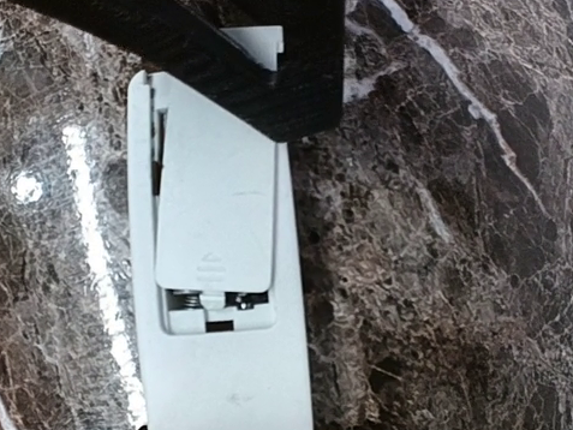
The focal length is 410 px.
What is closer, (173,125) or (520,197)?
(173,125)

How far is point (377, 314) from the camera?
0.333 ft

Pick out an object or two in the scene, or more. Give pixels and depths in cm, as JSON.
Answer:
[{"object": "white remote control", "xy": [221, 309], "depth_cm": 8.1}]

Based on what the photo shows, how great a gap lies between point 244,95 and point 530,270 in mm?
93

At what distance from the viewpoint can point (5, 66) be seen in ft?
0.37

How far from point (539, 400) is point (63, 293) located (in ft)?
0.46

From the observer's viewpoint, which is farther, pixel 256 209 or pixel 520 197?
pixel 520 197

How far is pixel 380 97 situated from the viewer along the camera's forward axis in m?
0.11

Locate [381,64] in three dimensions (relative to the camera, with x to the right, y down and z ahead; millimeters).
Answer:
(28, -44, 114)

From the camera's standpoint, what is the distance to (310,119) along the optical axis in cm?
7.8

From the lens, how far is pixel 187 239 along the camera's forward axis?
0.265ft

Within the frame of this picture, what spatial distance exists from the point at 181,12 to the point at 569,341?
0.13 meters

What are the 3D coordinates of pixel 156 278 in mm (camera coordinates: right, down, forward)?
(-26, 13, 79)

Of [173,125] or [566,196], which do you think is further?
[566,196]

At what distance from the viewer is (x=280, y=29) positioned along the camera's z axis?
0.297 ft

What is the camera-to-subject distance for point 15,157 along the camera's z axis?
10.6cm

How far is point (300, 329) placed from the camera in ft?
0.26

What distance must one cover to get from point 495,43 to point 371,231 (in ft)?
0.26
